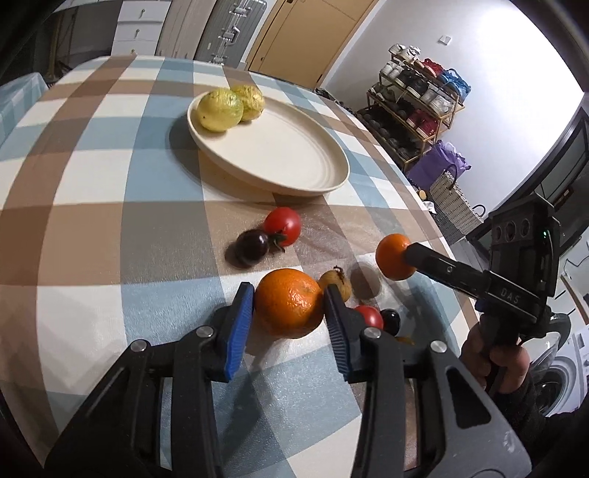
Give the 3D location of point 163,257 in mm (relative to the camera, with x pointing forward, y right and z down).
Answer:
(130, -81, 18)

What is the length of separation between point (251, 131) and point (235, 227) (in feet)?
0.474

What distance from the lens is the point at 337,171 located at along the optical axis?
10.58 inches

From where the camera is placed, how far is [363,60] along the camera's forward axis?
1.828 meters

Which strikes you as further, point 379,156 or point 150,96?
point 379,156

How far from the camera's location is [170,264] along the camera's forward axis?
0.130 metres

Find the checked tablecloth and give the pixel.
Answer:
[92,228]

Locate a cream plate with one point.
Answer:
[295,162]

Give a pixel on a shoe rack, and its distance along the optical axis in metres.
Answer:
(416,107), 1.342 metres

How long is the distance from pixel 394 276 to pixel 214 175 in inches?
7.28

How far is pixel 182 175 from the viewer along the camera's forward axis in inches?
6.91

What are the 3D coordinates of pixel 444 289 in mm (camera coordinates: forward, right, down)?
(271, 233, 89)

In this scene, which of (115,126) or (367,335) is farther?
(115,126)

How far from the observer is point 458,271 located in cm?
14.0

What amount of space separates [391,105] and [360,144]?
142.2 centimetres

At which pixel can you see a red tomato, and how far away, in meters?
(282,224), 0.163 meters

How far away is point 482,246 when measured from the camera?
170.2cm

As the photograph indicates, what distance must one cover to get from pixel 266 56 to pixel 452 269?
2.472 m

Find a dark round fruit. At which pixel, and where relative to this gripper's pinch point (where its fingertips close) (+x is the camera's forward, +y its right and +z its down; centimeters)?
[251, 246], offset (1.5, -2.4, -2.4)

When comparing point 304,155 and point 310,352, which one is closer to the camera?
point 310,352

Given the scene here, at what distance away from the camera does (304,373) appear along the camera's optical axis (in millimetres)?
127

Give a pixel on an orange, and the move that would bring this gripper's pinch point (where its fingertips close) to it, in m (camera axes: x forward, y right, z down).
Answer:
(289, 307), offset (-0.019, 0.001, 0.005)

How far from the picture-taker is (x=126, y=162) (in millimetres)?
154
